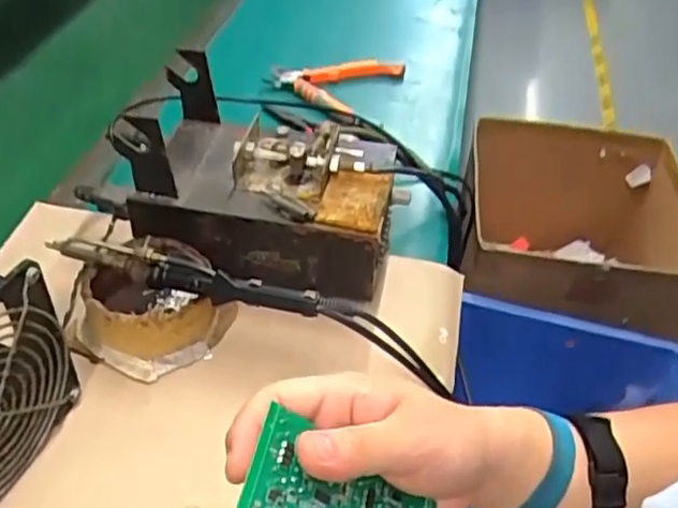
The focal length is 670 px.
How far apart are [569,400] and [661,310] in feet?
0.70

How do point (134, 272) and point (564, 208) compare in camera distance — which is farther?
point (564, 208)

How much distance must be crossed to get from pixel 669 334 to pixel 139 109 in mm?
943

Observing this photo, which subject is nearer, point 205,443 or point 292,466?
point 292,466

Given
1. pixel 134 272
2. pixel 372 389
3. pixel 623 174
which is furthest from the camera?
pixel 623 174

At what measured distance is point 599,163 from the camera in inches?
52.62

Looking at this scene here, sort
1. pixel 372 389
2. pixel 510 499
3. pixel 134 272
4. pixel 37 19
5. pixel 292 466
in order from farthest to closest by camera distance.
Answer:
pixel 37 19
pixel 134 272
pixel 510 499
pixel 372 389
pixel 292 466

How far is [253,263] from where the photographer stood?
48.4 centimetres

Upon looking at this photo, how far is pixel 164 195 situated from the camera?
0.47 m

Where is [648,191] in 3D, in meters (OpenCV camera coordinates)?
(0.637, -0.129, 1.379)

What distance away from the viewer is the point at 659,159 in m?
1.32

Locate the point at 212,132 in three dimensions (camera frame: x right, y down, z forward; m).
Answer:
(-0.099, -0.096, 0.534)

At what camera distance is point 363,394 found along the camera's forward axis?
1.122ft

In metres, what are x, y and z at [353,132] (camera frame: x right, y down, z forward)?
(0.012, -0.098, 0.542)

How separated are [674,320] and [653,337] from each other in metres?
0.07

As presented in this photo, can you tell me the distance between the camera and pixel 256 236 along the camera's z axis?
0.47 metres

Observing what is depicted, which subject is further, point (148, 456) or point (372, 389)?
point (148, 456)

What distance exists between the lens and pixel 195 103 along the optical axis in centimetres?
53.4

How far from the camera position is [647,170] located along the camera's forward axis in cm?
134.2

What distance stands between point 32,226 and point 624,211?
47.54 inches

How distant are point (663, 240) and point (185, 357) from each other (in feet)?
4.37

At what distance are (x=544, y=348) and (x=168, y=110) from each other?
0.76 metres

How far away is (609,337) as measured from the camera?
1.08m
